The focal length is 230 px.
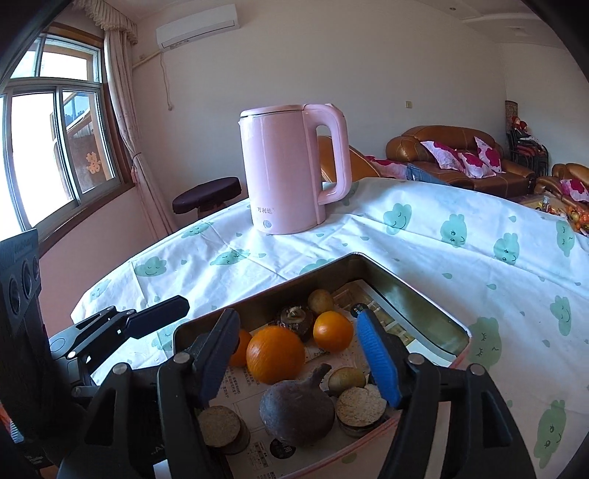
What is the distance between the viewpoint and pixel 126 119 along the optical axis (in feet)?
3.98

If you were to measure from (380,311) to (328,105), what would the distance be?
0.950 ft

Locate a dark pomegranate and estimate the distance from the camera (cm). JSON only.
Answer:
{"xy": [297, 407], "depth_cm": 10.9}

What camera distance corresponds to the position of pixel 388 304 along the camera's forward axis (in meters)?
0.21

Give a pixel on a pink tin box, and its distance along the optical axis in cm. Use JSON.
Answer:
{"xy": [461, 327], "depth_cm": 12.6}

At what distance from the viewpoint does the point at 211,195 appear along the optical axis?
5.412 feet

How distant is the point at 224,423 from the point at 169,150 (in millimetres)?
2361

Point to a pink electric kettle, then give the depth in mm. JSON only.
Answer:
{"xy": [290, 170], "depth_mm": 340}

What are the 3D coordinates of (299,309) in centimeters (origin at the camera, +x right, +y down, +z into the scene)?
(0.2, 5.2, 20.9)

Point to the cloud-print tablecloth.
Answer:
(507,258)

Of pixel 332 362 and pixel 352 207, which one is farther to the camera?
pixel 352 207

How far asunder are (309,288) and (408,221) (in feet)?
0.71

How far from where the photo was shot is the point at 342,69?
170.3 cm

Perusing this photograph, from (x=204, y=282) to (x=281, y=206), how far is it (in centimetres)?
17.2

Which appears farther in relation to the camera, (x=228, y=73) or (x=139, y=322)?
(x=228, y=73)

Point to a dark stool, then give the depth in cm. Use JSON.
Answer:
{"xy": [207, 195], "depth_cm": 163.4}

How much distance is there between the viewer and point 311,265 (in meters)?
0.30

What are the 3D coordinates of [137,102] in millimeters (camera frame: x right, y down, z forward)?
(-1624, -1532, 1461)

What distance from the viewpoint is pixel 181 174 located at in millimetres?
1939

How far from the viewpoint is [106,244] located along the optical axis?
119.3 centimetres

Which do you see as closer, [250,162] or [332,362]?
[332,362]

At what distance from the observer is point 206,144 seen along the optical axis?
1.87 meters
